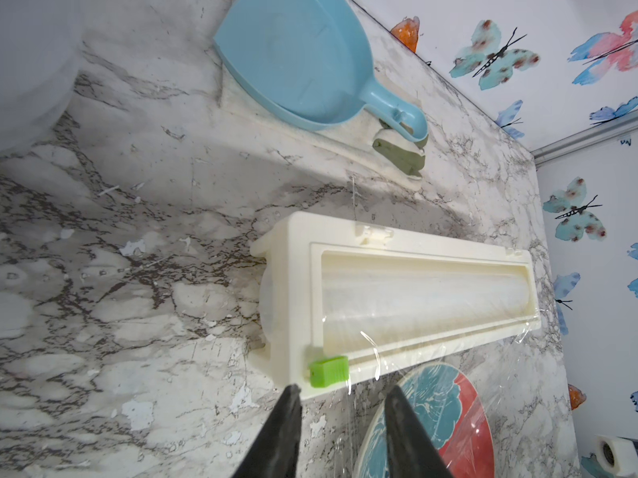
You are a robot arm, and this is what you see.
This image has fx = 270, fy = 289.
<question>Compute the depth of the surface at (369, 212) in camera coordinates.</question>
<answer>28.9cm</answer>
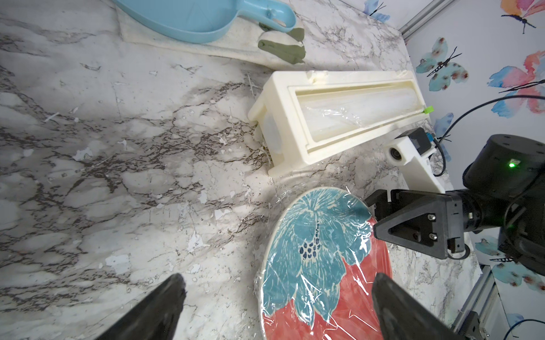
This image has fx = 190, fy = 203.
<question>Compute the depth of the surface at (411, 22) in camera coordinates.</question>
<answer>61.9cm</answer>
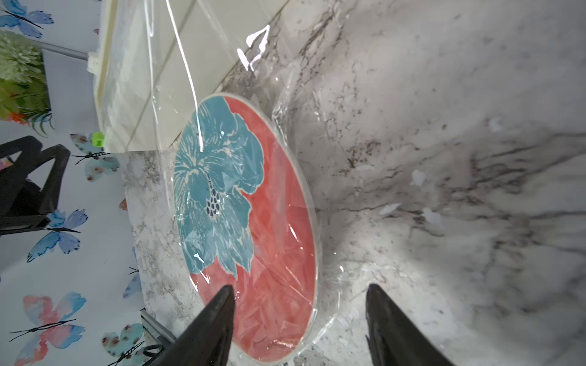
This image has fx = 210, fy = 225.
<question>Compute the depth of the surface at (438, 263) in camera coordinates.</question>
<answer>10.4cm</answer>
